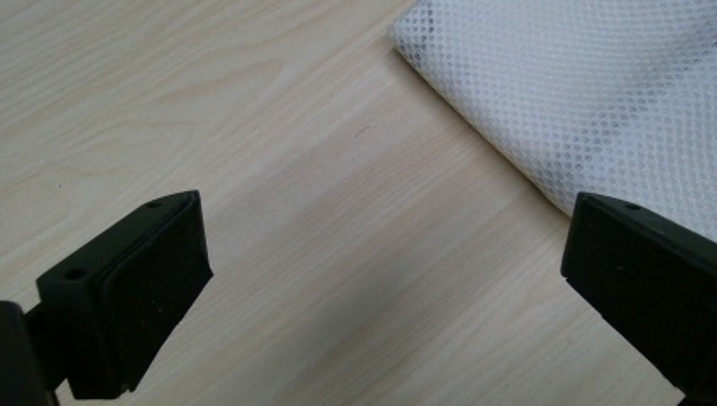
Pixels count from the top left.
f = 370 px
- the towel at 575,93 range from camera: 7 in
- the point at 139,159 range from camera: 7 in
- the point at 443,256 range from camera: 7 in
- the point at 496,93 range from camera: 7 in
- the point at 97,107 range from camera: 7 in
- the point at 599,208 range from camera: 3 in
